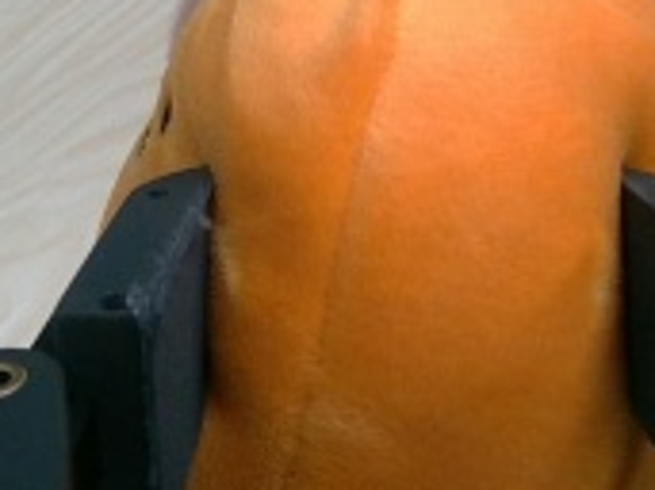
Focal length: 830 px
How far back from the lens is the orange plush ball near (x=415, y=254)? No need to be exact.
About 0.08 meters
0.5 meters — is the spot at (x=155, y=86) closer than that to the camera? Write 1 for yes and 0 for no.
1
